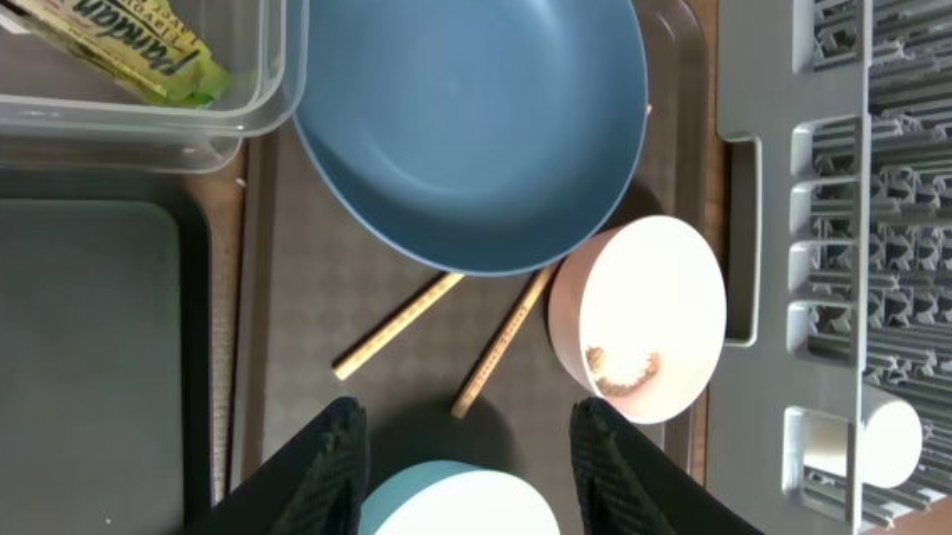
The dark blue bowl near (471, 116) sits 23.5 cm from the gripper's fingertips.
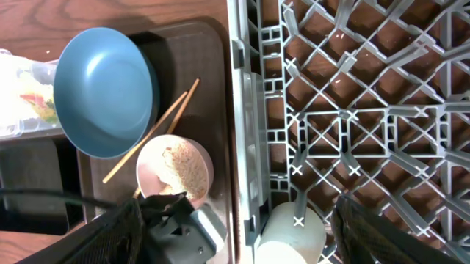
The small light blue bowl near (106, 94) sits 40.5 cm from the gripper's fingertips.
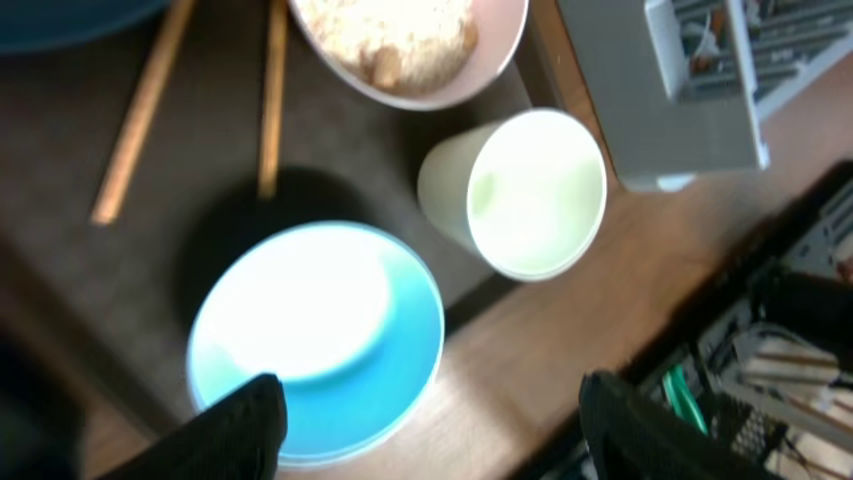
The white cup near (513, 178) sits 18.4 cm from the gripper's fingertips.
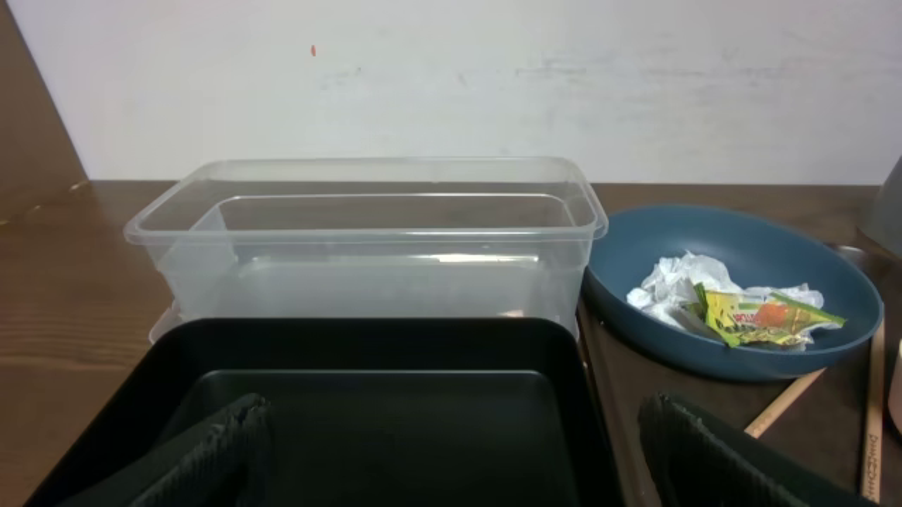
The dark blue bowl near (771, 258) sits 40.8 cm from the gripper's fingertips.
